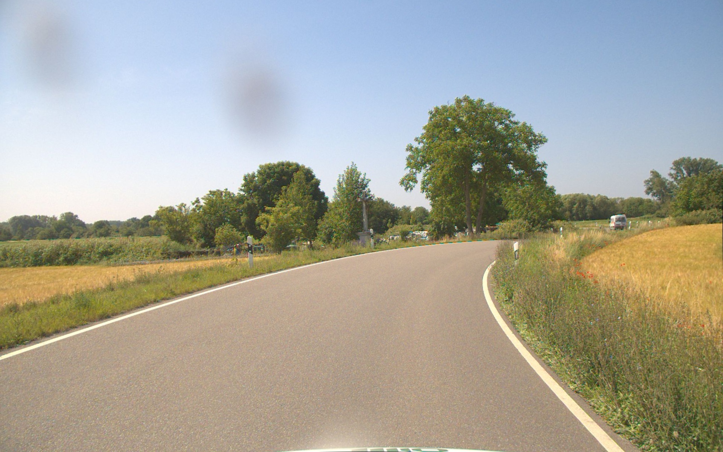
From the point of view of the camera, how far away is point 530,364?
6.84 m

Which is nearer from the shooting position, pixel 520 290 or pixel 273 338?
pixel 273 338

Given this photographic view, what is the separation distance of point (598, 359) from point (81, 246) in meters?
67.9

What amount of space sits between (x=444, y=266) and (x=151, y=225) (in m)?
60.1

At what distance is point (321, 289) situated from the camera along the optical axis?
13.5 metres

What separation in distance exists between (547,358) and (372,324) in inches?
122

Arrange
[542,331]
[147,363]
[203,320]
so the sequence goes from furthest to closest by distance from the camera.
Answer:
[203,320] → [542,331] → [147,363]

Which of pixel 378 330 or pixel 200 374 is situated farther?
pixel 378 330

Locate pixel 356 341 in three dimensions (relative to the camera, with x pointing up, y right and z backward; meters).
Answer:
(-1.44, -0.14, -7.75)

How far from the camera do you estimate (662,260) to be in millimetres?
25191

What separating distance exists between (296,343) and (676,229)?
5495cm

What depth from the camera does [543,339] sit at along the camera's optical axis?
7.60 meters

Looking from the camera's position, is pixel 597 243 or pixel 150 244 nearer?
pixel 597 243

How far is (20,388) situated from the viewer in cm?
546

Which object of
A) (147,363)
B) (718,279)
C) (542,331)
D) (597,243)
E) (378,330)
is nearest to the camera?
(147,363)

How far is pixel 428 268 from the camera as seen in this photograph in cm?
1978

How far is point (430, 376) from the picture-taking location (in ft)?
20.3

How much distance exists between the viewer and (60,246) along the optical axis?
6432cm

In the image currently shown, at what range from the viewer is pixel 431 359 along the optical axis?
6.86 meters

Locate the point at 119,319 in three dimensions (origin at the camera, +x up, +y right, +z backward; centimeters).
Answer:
(-138, -369, -906)

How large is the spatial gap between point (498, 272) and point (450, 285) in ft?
4.70

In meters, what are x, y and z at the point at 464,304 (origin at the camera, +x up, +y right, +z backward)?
(-1.49, 1.84, -11.50)

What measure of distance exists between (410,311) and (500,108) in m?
47.0
